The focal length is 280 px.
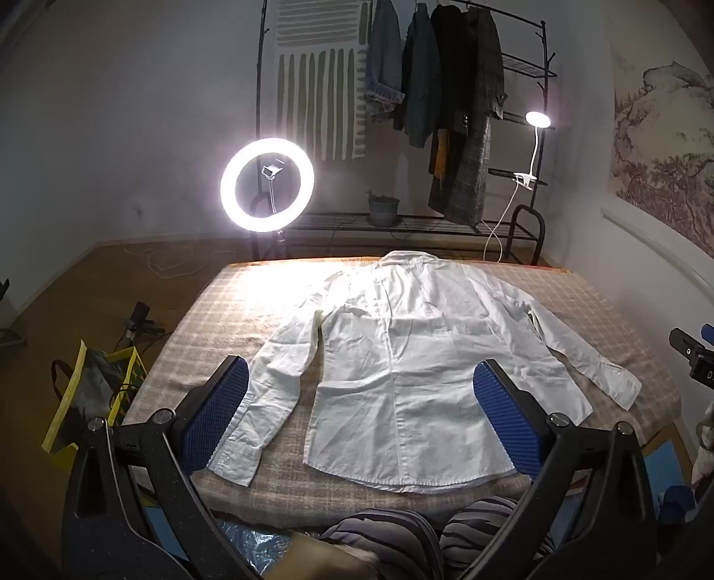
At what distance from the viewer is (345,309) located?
1.635 ft

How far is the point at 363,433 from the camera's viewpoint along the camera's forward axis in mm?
302

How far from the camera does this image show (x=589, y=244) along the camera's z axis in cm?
108.0

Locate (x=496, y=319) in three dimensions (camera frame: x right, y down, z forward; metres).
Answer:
(0.270, 0.070, 0.482)

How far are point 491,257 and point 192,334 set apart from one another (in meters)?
1.522

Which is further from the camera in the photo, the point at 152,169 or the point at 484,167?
the point at 152,169

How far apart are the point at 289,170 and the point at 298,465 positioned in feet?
2.100

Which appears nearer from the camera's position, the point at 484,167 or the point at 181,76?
the point at 484,167

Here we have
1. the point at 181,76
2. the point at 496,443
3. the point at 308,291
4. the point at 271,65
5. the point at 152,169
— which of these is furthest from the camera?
the point at 152,169

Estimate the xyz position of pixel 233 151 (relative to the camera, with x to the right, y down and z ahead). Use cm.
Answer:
(-74.3, -79.3, 141.8)

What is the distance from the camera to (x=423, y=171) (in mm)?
1482

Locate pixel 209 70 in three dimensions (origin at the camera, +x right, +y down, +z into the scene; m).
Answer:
(-0.901, -1.302, 1.129)

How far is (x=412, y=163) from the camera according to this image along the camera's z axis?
1454 mm

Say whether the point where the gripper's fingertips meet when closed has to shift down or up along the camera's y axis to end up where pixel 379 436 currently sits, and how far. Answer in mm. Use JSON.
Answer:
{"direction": "down", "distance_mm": 152}

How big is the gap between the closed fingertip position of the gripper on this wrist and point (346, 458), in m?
0.223

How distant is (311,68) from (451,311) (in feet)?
3.466

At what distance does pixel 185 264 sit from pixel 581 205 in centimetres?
230.0

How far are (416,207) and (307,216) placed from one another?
0.659 metres

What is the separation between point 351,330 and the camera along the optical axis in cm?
45.8

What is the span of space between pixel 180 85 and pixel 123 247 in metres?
1.325

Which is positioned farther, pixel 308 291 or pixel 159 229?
pixel 159 229

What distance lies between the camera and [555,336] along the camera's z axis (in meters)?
0.424

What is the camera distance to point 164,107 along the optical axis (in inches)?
47.84

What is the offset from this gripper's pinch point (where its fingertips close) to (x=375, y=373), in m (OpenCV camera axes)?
(0.027, 0.096, 0.255)

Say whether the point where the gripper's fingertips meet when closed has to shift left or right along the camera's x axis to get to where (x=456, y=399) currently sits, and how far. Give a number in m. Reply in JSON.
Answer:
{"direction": "right", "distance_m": 0.135}

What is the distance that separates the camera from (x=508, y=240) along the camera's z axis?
1480mm

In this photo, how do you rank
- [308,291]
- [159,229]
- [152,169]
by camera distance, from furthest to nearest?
[159,229]
[152,169]
[308,291]
